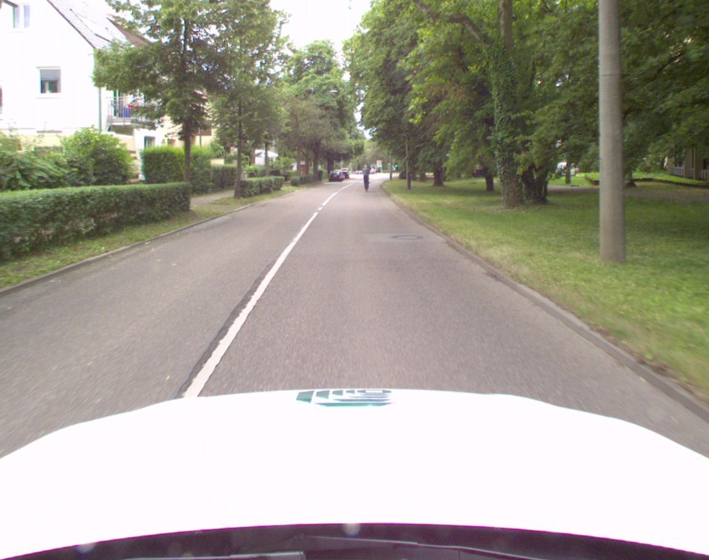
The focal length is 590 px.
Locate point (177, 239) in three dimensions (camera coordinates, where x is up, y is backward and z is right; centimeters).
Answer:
(92, -1343, -409)

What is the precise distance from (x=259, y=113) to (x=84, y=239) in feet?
58.7

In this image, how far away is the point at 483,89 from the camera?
70.1 feet

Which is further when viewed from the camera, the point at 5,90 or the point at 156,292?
the point at 5,90

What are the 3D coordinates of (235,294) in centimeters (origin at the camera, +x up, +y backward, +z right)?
(-15, -745, -151)

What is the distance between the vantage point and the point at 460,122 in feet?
68.5

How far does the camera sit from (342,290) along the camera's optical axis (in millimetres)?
7583

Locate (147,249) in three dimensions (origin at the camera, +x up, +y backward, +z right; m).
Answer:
(0.63, -12.02, -4.27)

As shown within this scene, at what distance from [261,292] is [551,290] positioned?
3.49 m

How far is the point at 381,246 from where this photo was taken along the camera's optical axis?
1181cm

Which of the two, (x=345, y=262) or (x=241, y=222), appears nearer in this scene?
(x=345, y=262)

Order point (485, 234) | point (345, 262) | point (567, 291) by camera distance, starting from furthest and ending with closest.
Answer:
point (485, 234)
point (345, 262)
point (567, 291)

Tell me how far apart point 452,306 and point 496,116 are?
43.1ft

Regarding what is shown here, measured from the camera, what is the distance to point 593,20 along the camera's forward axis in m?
9.50

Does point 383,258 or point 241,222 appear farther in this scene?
point 241,222

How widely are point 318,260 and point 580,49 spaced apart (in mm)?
5839

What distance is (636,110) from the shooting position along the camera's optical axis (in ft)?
44.2

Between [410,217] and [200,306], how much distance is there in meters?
12.9

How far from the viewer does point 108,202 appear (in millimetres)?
12453

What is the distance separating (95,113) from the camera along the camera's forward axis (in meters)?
24.9

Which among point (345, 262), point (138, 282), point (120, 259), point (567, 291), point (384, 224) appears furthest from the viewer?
point (384, 224)

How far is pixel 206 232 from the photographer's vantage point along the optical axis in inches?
593

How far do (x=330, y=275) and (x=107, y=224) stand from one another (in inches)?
278
